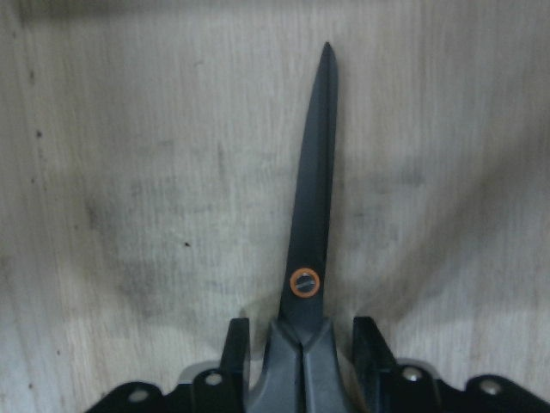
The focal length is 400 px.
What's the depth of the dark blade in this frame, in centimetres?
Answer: about 13.4 centimeters
